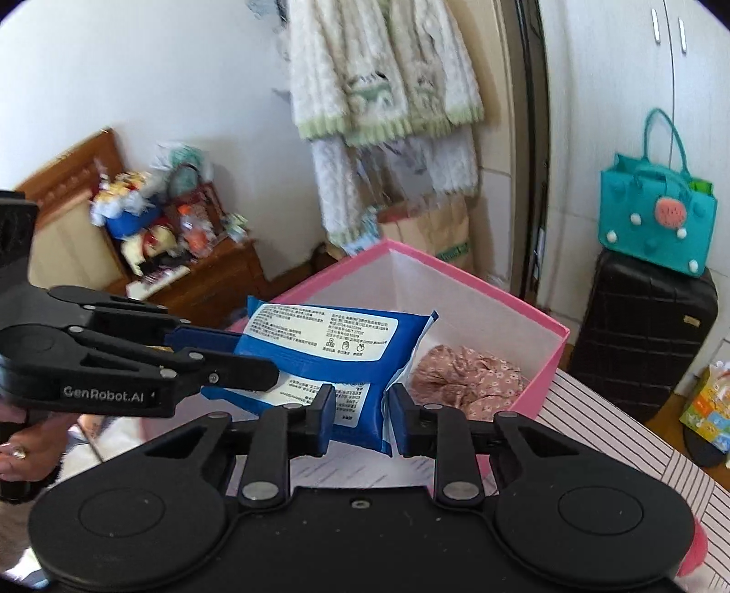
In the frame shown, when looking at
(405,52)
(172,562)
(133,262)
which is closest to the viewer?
(172,562)

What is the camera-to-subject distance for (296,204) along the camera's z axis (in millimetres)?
1471

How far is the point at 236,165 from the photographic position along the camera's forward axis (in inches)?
48.37

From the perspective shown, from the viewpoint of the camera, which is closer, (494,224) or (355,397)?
(355,397)

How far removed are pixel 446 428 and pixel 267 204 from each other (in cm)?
146.3

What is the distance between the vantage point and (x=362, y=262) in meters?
0.331

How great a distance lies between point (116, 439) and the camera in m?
0.594

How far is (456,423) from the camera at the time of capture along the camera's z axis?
0.089m

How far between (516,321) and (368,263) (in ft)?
0.509

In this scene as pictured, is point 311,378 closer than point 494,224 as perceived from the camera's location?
Yes

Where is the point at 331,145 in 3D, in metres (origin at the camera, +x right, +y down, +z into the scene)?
(-0.075, -0.453, 0.820)

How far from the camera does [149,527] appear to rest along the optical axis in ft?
0.129

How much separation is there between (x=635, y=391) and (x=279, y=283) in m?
1.495

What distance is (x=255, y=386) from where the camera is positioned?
17.2cm

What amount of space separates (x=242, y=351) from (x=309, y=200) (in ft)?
4.686

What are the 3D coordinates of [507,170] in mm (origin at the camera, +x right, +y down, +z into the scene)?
(498, -494, 1000)

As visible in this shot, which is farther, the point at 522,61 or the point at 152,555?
the point at 522,61

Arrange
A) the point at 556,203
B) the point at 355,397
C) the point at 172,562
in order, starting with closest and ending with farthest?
1. the point at 172,562
2. the point at 355,397
3. the point at 556,203

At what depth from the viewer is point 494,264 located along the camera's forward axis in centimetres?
128.6

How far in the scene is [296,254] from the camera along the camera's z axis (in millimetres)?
1593

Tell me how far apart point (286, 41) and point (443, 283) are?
1.216 m

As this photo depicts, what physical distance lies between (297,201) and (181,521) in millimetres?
1547

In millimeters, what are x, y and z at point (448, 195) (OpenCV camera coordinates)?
(304, -420, 1100)
